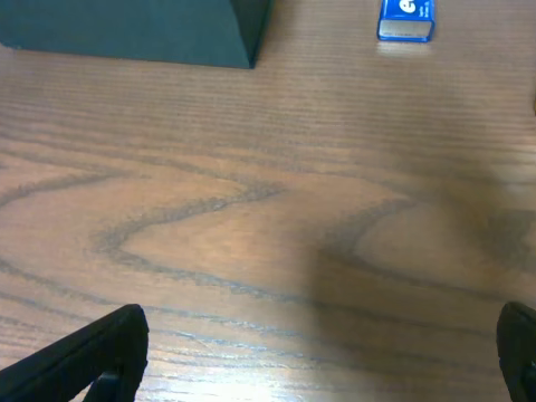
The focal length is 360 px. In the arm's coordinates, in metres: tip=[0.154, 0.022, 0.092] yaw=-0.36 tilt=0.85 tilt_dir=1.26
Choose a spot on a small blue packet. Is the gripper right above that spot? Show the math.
Small blue packet: at (405, 24)
Spot straight below the gripper: (327, 347)
Error right in the image ~ 0.056 m
Error up in the image ~ 0.208 m
Image right, in the arm's axes = (cos(yaw), sin(yaw)) = (cos(-0.36), sin(-0.36)) = (0.936, -0.352)
Image up, in the arm's axes = (-sin(yaw), cos(yaw)) = (0.352, 0.936)
Move = error right * image right + error up * image up = 0.056 * (0.936, -0.352) + 0.208 * (0.352, 0.936) = (0.126, 0.175) m
Goal = tip + move = (0.154, 0.022) + (0.126, 0.175) = (0.280, 0.197) m
Distance to move = sqrt(0.126**2 + 0.175**2) = 0.216 m
Lined up (within 0.02 m)? 0.216 >= 0.02, so no
